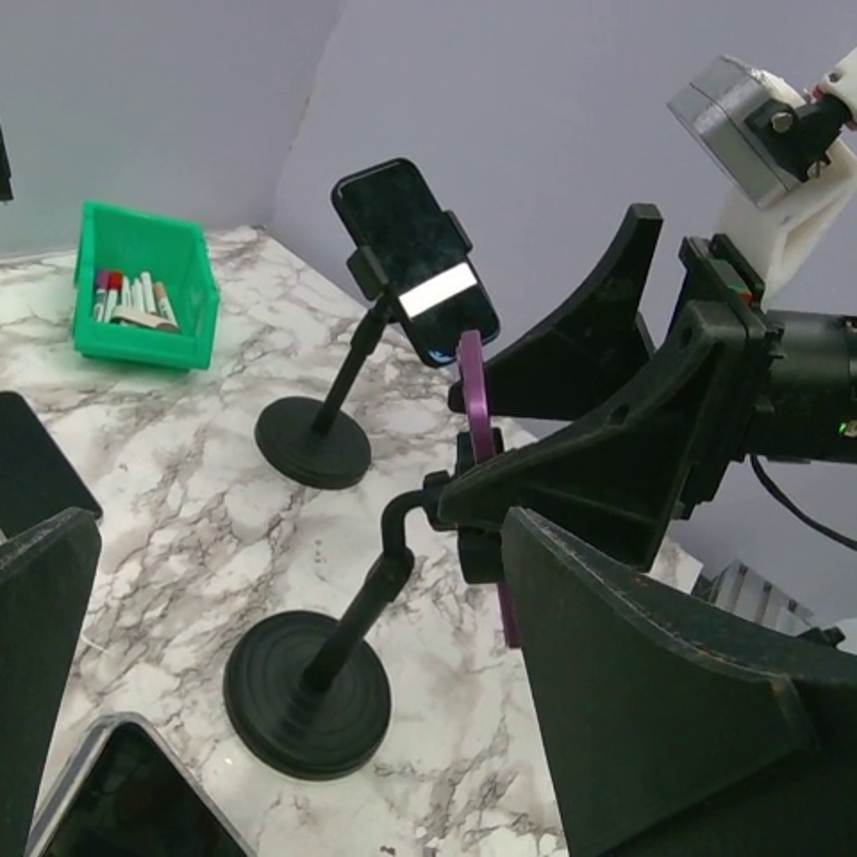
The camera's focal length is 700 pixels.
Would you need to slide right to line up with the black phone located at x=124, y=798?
No.

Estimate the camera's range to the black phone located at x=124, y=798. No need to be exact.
About 23 centimetres.

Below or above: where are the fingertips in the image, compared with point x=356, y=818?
Above.

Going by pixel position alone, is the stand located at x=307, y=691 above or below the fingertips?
Below.

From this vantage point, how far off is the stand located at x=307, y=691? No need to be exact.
About 45 centimetres.

